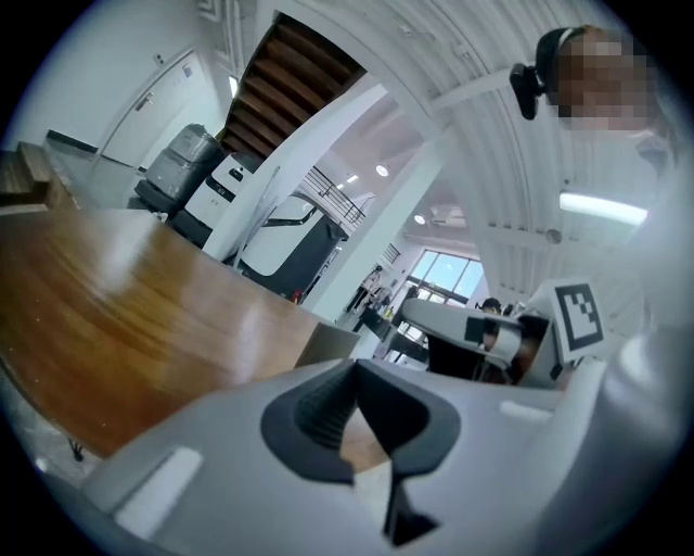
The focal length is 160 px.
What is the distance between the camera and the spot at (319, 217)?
4.2 feet
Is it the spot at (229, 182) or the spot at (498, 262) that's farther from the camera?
the spot at (498, 262)
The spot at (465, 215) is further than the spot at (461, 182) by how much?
1.1 feet
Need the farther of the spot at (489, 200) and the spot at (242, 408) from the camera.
the spot at (489, 200)
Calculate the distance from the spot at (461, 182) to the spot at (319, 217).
5.9 feet
